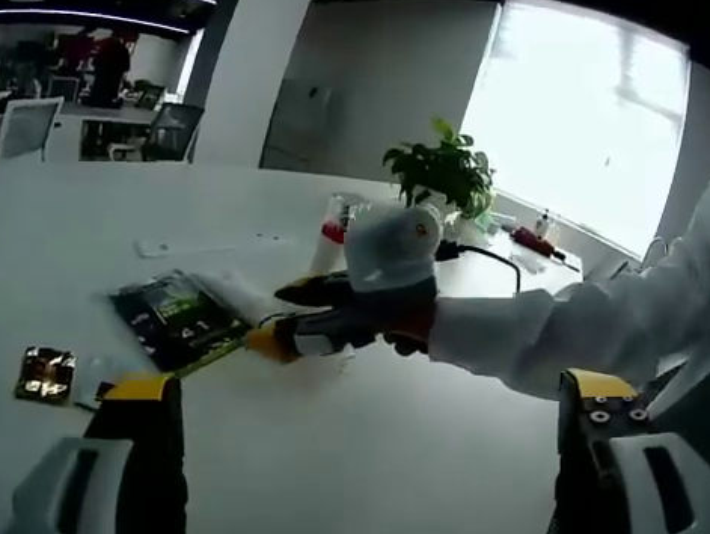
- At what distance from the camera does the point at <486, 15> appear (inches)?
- Close to 75.5 in.
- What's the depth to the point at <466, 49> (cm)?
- 210.8 cm.
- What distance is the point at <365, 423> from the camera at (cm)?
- I'd estimate 27.6 cm.
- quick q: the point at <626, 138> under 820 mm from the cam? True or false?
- false
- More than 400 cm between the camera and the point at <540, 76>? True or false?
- false
